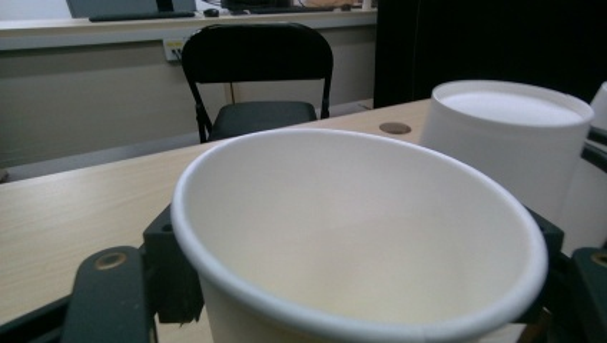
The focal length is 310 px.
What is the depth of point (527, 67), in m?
1.079
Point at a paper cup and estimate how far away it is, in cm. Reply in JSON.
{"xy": [357, 242], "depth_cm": 10.1}
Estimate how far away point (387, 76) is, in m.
1.457
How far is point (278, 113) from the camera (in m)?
1.181
